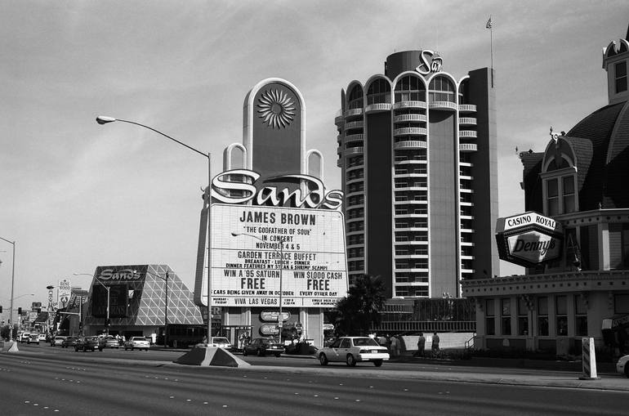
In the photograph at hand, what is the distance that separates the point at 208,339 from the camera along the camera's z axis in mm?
40781

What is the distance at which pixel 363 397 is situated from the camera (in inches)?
877

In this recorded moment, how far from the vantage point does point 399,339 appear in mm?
60250

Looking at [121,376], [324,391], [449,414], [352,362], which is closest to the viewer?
[449,414]

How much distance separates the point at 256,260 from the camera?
7744 cm

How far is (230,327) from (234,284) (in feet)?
13.8

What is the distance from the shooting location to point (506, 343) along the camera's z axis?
51.3 m

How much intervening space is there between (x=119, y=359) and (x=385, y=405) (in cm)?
3470

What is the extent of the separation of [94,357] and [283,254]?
26767mm

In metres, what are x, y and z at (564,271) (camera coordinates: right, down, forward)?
(15.34, 3.92, 49.22)

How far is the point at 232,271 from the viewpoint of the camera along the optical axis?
76250 mm

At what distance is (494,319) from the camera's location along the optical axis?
53.3 metres

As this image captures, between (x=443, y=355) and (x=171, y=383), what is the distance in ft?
81.7

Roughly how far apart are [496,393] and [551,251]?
28.6 meters

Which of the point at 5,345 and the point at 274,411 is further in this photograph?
the point at 5,345

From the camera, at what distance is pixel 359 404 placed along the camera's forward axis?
20.1 m

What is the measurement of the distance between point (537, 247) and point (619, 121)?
34.0 feet

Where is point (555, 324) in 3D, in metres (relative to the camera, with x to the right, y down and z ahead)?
(14.61, 7.07, 48.47)

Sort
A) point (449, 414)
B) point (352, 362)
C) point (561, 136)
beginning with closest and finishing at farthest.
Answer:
point (449, 414)
point (352, 362)
point (561, 136)

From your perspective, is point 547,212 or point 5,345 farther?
point 5,345

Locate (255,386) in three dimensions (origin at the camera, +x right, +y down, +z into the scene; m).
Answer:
(-1.99, 6.00, 26.97)

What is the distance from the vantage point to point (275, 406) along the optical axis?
774 inches

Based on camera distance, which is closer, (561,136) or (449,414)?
(449,414)
